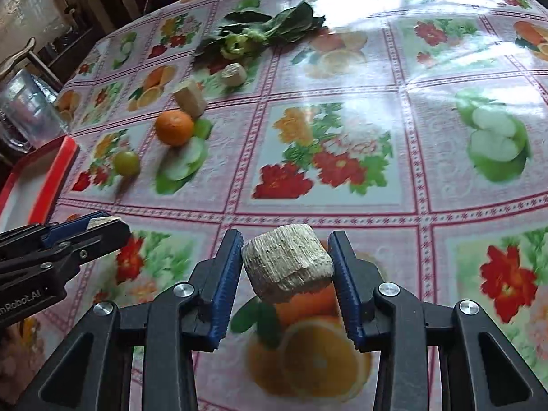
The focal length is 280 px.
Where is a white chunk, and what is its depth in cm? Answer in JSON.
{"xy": [287, 261], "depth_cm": 9.9}
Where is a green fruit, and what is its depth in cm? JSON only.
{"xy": [127, 163], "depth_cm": 22.6}
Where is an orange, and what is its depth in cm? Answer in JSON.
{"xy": [175, 125], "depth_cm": 22.5}
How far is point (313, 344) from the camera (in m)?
0.12
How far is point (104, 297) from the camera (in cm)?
16.1
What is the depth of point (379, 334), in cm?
6.4
